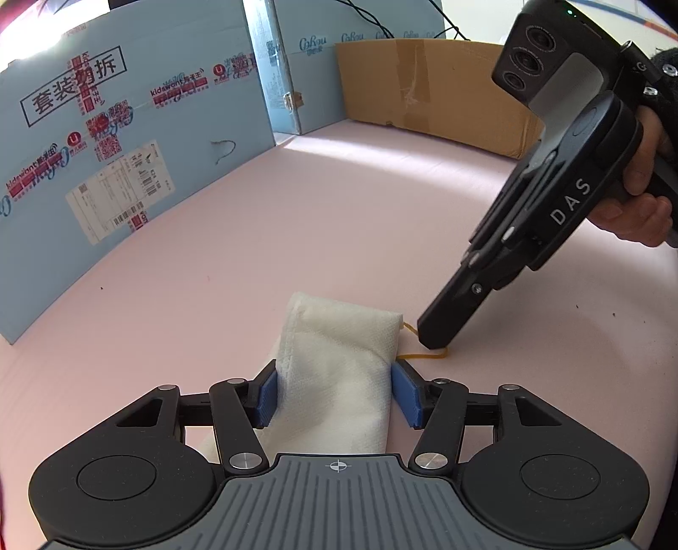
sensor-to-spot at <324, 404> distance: 130 mm.
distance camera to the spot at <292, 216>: 284 mm.
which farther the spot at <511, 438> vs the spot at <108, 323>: The spot at <108, 323>.
